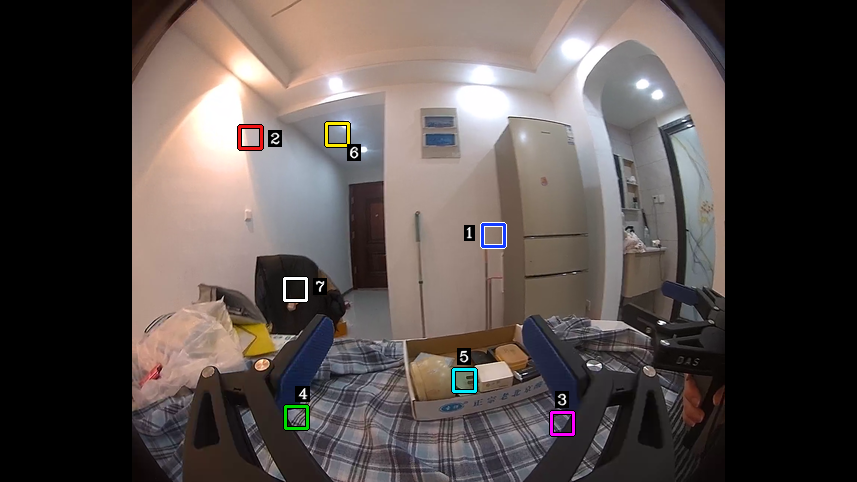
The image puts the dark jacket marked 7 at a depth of 130.5 cm.
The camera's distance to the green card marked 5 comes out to 30.0 cm.
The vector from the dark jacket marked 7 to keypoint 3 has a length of 153.1 cm.
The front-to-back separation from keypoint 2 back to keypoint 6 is 124.0 cm.
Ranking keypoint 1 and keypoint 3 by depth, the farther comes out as keypoint 1.
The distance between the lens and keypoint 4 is 20.7 cm.
